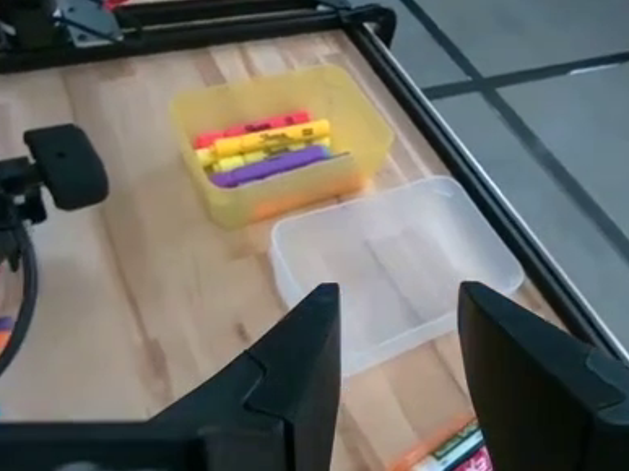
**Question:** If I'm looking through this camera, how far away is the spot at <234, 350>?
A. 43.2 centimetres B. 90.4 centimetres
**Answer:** A.

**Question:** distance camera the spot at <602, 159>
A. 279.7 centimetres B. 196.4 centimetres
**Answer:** B.

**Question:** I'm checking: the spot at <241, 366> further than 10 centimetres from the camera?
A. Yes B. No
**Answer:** B.

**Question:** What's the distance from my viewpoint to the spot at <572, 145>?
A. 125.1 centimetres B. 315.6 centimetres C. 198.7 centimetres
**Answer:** C.

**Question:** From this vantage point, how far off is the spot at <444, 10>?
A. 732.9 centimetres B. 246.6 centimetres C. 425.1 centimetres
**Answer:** B.

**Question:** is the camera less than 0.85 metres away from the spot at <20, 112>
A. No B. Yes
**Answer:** B.

